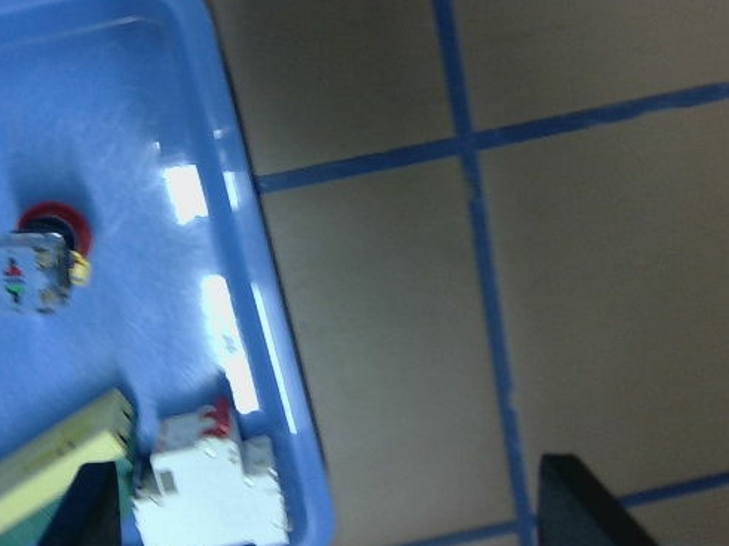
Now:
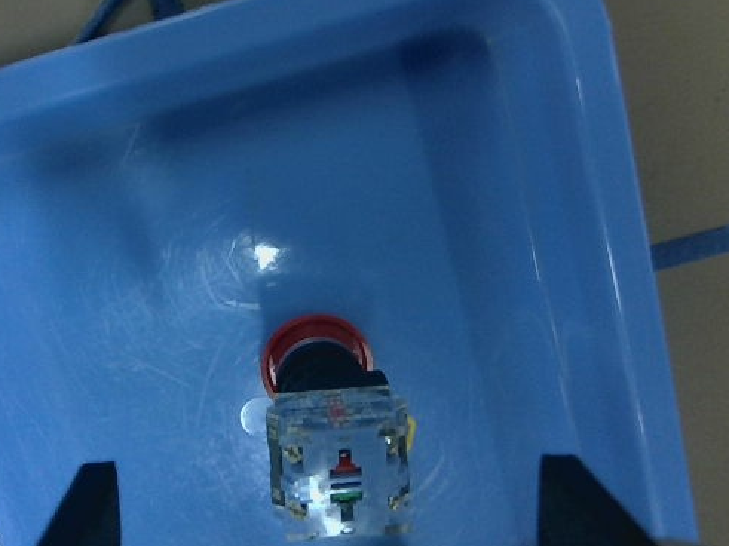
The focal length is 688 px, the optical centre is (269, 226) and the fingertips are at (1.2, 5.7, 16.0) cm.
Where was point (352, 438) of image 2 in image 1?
[16, 252]
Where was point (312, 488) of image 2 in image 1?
out of view
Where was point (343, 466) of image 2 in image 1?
[11, 269]
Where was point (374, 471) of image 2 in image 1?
[29, 273]
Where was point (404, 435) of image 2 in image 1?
[61, 259]
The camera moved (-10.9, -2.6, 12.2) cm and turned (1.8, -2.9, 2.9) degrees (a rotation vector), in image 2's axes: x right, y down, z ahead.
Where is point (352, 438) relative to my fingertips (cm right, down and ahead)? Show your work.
In image 1: (16, 252)
Lens distortion: small
With the camera's turn undone = (16, 252) rotated by (-1.8, 2.9, -2.9) degrees = (57, 285)
Disparity in x = 57 - 352 = -295 px
Pixels from centre = 57 - 269 = -212 px
Depth = (focal length * move right - pixels from centre * move ahead) / disparity = (688 * (-10.9) - (-212) * 12.2) / (-295) = (-7499.2 - (-2586.4)) / (-295) = -4912.8 / (-295) = 16.7 cm
Right of the camera = (x - centre x) * depth / focal length = (352 - 269) * 16.7 / 688 = 2.0 cm
Down from the camera = (y - centre y) * depth / focal length = (438 - 226) * 16.7 / 688 = 5.1 cm
From the fingertips = (right, down, depth) - fingertips = (2.0, 5.1, 16.7) - (1.2, 5.7, 16.0) = (0.8, -0.6, 0.7) cm
Between the fingers? maybe
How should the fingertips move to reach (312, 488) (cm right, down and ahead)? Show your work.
In image 1: out of view, so can't triangulate
Estimated depth ≈ 16.9 cm
Right of the camera = (x - centre x) * depth / focal length = (312 - 269) * 16.9 / 688 = 1.1 cm
Down from the camera = (y - centre y) * depth / focal length = (488 - 226) * 16.9 / 688 = 6.4 cm
From the fingertips = (right, down, depth) - fingertips = (1.1, 6.4, 16.9) - (1.2, 5.7, 16.0) = (-0.1, 0.7, 0.9) cm
Between the fingers? maybe
